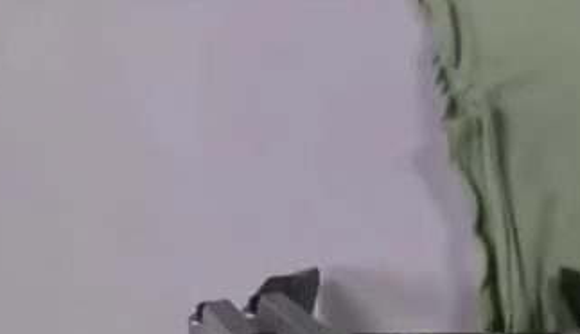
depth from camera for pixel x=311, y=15 0.414 metres
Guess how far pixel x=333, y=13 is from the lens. 0.413 metres
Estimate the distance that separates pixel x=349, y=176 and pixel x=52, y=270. 0.135 metres
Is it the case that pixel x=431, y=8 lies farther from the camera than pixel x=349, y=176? yes
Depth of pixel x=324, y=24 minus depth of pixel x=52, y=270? 0.123 metres
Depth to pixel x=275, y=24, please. 0.412 metres
